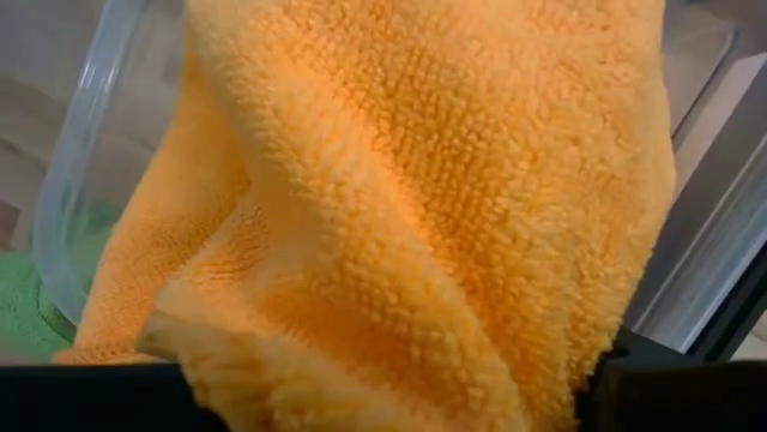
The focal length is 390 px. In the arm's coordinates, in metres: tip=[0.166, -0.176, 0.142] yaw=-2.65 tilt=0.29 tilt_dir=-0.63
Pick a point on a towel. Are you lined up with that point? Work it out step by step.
Towel: at (408, 205)
Going straight down, the gripper lands at: (428, 282)
Error right in the picture ≈ -0.002 m
Error up in the picture ≈ 0.025 m
Picture right, in the arm's axes = (cos(yaw), sin(yaw)) = (cos(-2.65), sin(-2.65)) = (-0.882, -0.472)
Picture up, in the arm's axes = (-sin(yaw), cos(yaw)) = (0.472, -0.882)
Move = error right × picture right + error up × picture up = -0.002 × (-0.882, -0.472) + 0.025 × (0.472, -0.882) = (0.014, -0.021) m
Target = tip + move = (0.166, -0.176) + (0.014, -0.021) = (0.180, -0.197) m
Length of the move = √(0.014² + (-0.021)²) = 0.025 m
Lined up (within 0.02 m)? 0.025 ≥ 0.02, so no
